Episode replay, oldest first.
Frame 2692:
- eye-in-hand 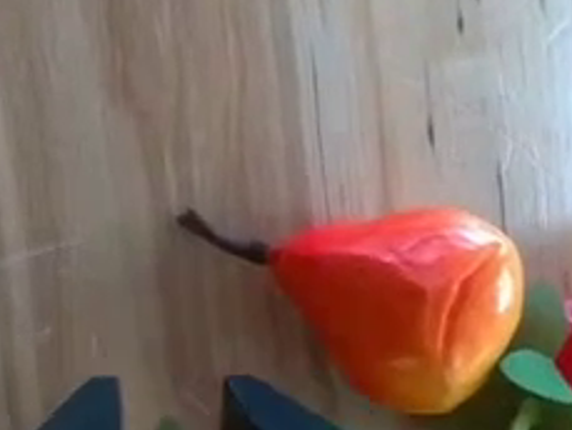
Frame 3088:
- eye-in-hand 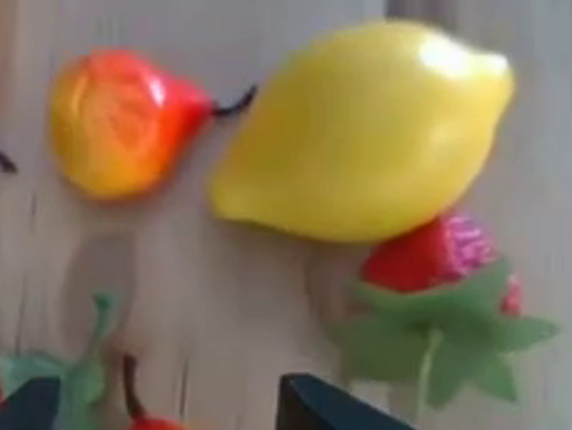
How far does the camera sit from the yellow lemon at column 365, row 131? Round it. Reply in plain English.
Approximately 0.16 m.
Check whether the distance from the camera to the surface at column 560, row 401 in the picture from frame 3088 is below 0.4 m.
yes
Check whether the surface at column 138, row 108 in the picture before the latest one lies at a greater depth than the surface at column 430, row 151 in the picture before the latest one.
no
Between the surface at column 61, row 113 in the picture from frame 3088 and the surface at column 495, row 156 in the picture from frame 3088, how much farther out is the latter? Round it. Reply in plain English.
Around 0.04 m deeper.
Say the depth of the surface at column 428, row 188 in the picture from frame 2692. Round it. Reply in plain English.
It's 0.15 m away.
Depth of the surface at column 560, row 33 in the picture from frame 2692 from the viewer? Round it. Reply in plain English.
About 0.16 m from the camera.
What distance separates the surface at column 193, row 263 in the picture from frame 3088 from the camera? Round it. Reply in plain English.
0.19 m from the camera.
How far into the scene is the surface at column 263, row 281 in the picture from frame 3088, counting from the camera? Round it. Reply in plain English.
The depth is 0.19 m.
